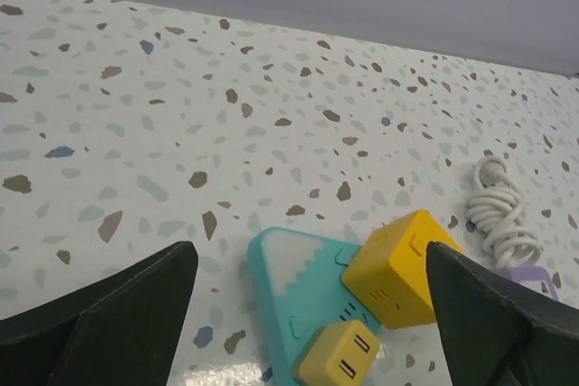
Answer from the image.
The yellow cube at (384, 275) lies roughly 126 millimetres from the fingertips.
